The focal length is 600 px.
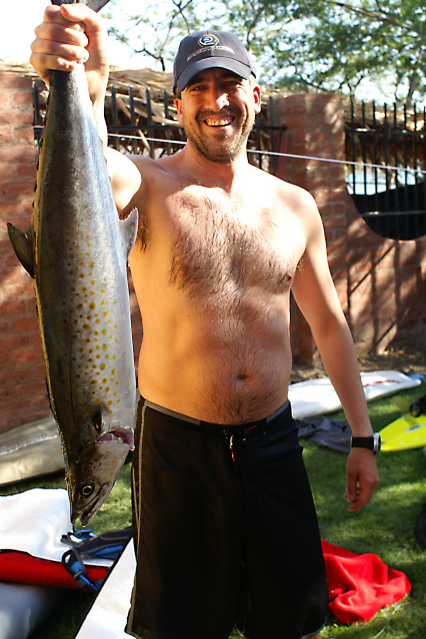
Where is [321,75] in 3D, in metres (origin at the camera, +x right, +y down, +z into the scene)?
(4.02, -9.05, 22.09)

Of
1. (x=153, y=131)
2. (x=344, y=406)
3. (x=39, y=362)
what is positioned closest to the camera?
(x=344, y=406)

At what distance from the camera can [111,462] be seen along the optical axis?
1139mm

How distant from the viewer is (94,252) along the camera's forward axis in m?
1.14

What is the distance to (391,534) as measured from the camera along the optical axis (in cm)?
341

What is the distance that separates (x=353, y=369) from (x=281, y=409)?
393 mm

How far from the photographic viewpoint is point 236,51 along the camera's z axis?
197 cm

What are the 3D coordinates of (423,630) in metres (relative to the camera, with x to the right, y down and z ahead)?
(0.92, 1.37, 2.62)

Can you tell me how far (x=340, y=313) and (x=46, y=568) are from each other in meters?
1.80

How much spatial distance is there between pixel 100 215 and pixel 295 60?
2327 cm

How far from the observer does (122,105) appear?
552 centimetres

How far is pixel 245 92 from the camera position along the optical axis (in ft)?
6.44

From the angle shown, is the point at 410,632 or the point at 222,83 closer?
the point at 222,83

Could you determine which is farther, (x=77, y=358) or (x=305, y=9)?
(x=305, y=9)

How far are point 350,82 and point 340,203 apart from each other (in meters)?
21.8

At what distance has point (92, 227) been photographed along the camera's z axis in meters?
1.16

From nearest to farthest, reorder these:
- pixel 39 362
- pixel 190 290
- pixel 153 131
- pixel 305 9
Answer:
1. pixel 190 290
2. pixel 39 362
3. pixel 153 131
4. pixel 305 9

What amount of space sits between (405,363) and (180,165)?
5.68 m

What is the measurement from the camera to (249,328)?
1.97 meters

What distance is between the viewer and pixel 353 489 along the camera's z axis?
225cm

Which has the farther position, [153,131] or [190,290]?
[153,131]

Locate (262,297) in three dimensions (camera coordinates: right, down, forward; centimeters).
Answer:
(17, -8, 200)

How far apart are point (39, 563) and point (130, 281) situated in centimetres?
279
